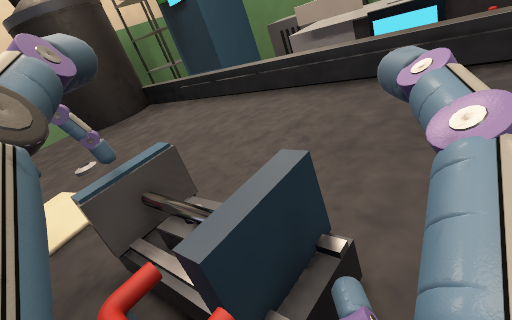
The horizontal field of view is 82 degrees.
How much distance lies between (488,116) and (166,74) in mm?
5919

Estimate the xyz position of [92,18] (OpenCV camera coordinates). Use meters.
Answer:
(-0.771, -0.667, 1.389)

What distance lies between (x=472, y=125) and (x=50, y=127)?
5.168 metres

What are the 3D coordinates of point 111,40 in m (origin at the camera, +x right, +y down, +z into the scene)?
(-0.723, -0.598, 1.473)

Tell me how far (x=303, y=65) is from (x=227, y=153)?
41.0 centimetres

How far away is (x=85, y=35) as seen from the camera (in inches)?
53.68

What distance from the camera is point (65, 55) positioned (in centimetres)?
11.1

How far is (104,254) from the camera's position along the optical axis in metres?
0.487

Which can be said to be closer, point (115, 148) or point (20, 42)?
point (20, 42)

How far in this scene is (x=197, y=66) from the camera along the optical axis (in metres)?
2.954

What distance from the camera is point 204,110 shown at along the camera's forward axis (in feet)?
3.694

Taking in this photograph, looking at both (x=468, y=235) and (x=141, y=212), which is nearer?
(x=468, y=235)

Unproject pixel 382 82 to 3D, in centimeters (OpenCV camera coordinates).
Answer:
(5.8, -3.6, 13.6)

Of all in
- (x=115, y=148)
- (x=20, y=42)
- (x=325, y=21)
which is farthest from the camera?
(x=325, y=21)

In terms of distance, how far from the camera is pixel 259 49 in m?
5.864

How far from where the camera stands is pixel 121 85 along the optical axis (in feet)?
4.916

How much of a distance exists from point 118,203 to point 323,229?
0.794 feet

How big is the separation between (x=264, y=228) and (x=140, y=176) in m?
0.221

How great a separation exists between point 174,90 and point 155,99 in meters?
0.218

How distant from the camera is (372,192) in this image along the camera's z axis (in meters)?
0.401

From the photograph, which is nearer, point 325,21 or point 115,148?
point 115,148

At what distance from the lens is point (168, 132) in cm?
102.1

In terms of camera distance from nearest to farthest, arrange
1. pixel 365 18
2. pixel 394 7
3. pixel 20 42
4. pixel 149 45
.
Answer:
pixel 20 42, pixel 394 7, pixel 365 18, pixel 149 45
